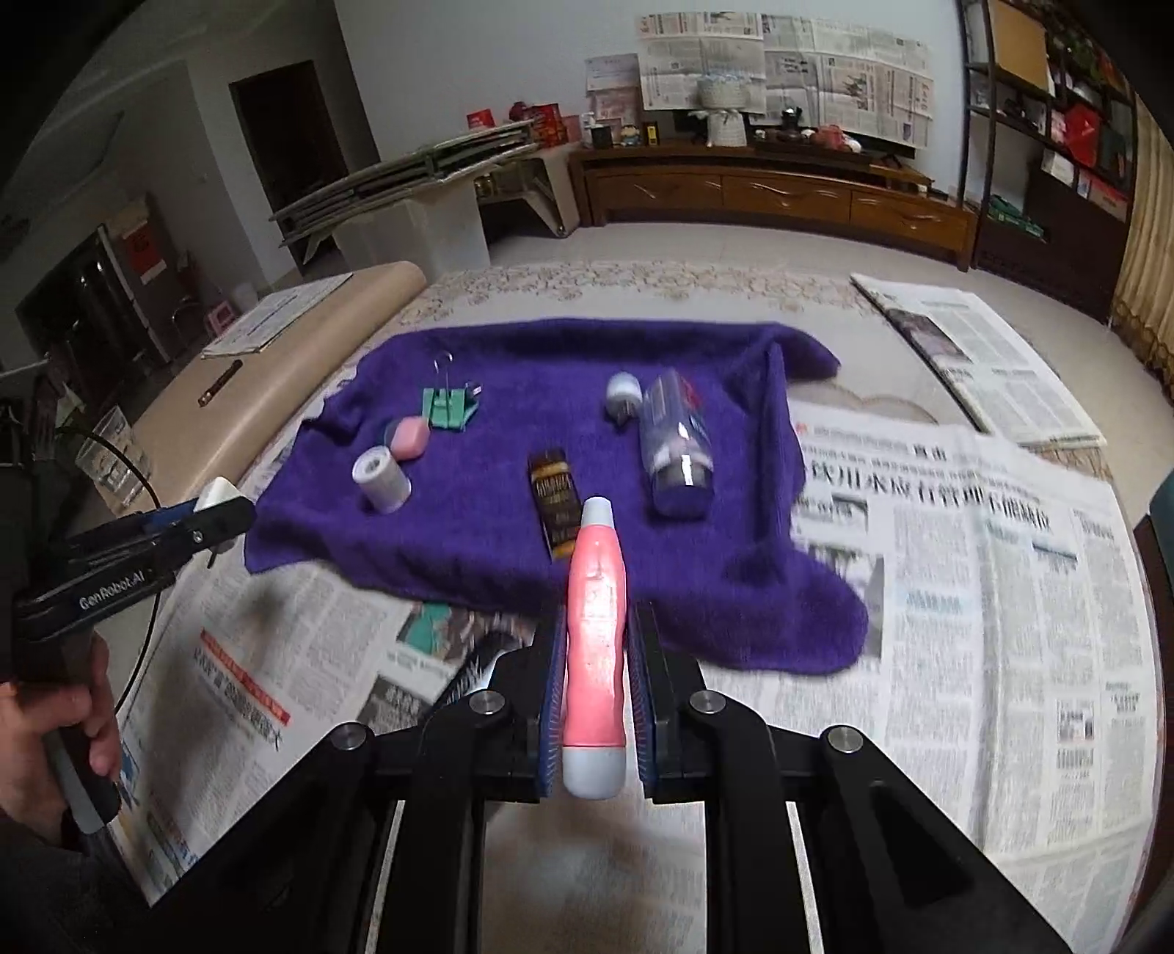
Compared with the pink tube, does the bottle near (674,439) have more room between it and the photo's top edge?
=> no
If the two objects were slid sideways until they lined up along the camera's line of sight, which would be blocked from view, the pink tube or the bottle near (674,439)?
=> the bottle
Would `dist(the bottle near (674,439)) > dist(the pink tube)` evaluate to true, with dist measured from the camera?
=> yes
